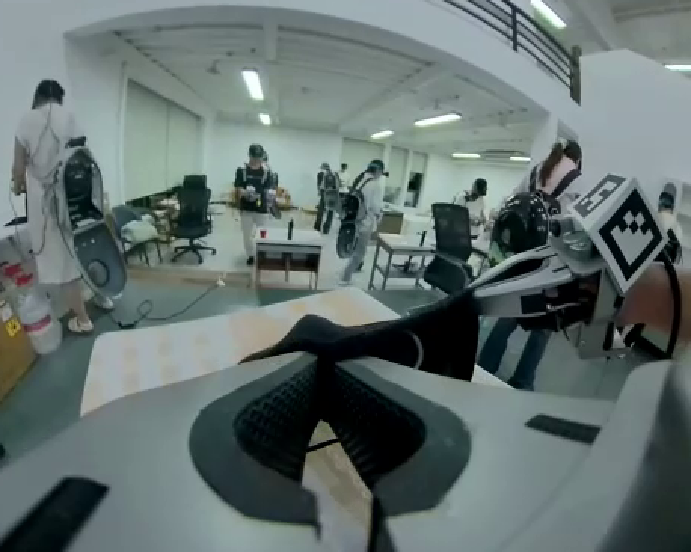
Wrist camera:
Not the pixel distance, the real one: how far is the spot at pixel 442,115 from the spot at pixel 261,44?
The distance is about 2.93 m.

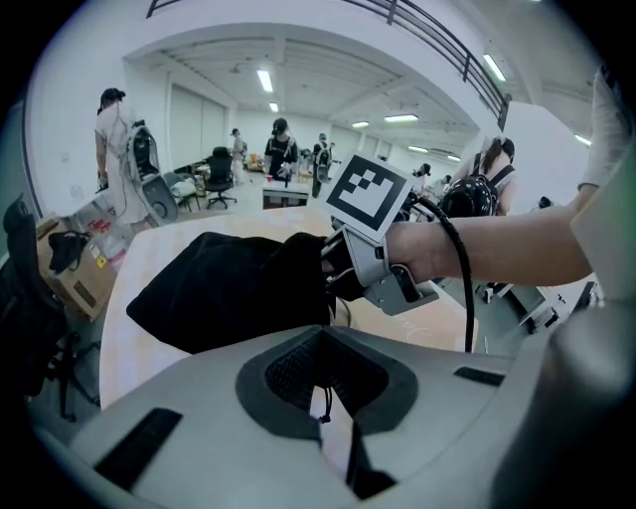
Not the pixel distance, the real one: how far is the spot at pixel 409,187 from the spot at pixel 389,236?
The distance is about 0.05 m.

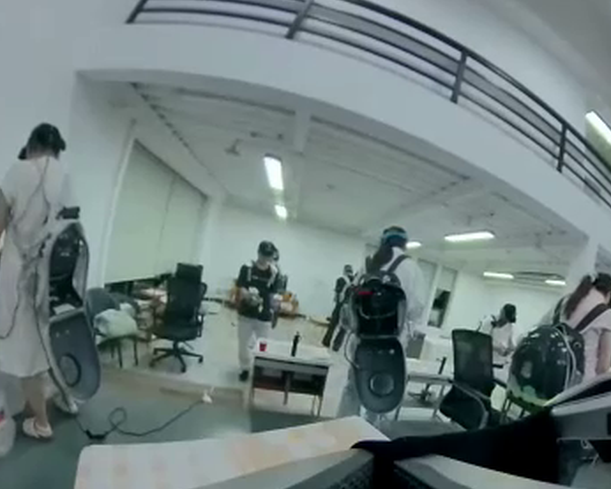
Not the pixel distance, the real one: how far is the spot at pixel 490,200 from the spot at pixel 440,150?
The distance is about 1.57 m.

